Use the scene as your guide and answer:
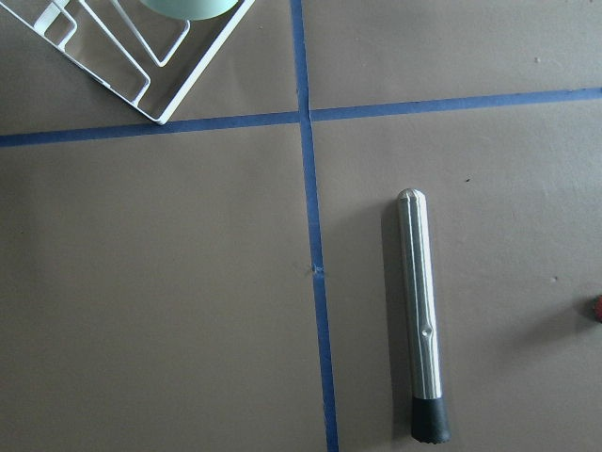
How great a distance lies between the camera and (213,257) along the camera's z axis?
376 mm

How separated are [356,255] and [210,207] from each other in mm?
132

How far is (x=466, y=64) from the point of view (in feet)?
1.25

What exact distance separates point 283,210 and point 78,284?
0.19 meters

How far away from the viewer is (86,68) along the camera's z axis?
1.186ft

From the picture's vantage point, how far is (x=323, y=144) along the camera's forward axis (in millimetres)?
378

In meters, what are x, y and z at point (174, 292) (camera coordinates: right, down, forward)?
(-0.109, 0.055, 0.375)

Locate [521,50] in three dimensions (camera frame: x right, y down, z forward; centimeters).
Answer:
(19.2, -15.5, 38.1)

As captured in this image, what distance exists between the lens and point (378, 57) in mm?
379

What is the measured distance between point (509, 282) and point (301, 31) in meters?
0.28

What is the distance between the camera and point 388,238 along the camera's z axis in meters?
0.38

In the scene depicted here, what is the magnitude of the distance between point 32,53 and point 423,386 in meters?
0.43

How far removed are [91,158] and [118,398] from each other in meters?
0.21

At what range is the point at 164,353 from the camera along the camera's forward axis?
1.231 ft

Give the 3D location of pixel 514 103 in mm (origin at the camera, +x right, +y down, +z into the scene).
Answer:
(186, -109, 381)

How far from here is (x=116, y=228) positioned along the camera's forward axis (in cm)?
37.4

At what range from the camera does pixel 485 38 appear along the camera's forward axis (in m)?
0.38

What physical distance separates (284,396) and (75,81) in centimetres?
32.4
